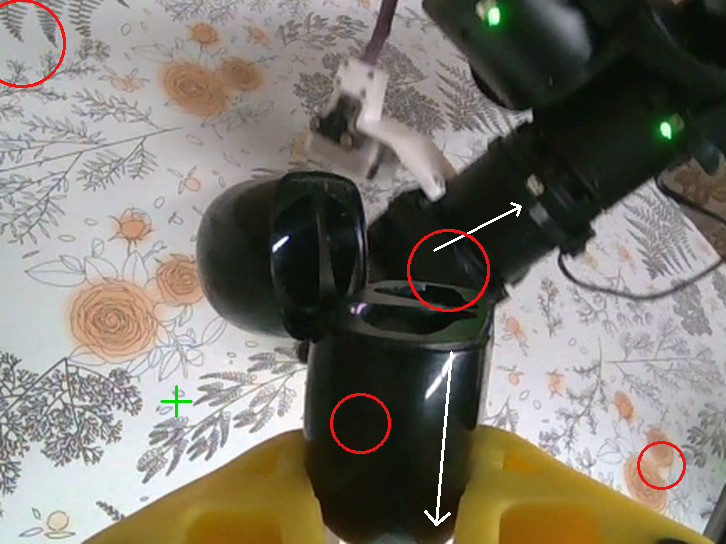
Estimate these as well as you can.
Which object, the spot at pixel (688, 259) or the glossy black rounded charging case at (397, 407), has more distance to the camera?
spot at pixel (688, 259)
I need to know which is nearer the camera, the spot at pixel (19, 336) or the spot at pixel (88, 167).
spot at pixel (19, 336)
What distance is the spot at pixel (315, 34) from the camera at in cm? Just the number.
51.5
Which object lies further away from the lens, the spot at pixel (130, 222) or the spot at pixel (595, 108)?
spot at pixel (130, 222)
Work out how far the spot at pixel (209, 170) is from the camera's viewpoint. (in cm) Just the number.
38.9
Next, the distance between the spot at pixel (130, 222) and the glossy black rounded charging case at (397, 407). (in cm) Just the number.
30.4
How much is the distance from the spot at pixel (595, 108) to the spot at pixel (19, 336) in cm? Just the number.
26.4
